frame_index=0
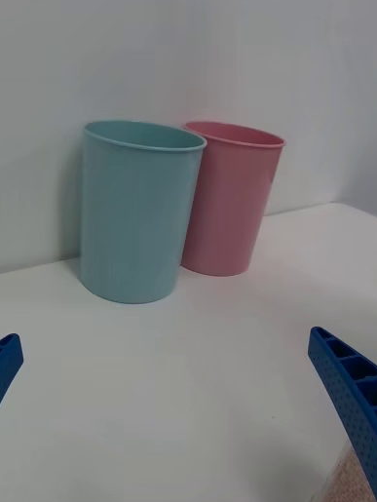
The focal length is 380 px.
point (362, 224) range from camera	990 millimetres
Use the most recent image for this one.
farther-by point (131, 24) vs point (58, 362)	77 millimetres
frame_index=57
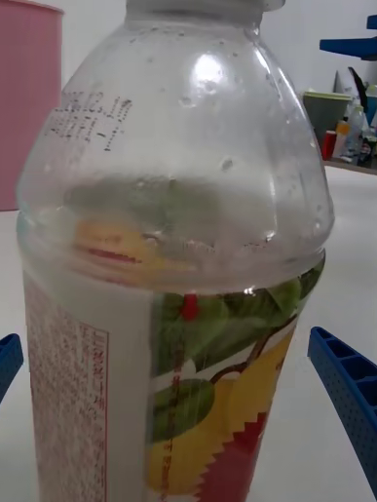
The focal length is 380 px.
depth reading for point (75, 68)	623 millimetres
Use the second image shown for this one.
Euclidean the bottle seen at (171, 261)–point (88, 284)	14 millimetres
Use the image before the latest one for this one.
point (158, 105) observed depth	583 millimetres
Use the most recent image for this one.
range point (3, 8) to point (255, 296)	424 millimetres
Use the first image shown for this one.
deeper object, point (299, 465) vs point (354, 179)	Point (354, 179)
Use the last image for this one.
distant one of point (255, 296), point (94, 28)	Point (94, 28)
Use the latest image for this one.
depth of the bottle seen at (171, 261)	60 millimetres
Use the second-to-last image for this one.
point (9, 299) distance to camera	500 millimetres
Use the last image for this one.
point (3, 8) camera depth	352 millimetres
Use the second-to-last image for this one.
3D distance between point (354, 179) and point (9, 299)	956 millimetres
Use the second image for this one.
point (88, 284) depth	62 millimetres
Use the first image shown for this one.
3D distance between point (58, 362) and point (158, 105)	398 millimetres
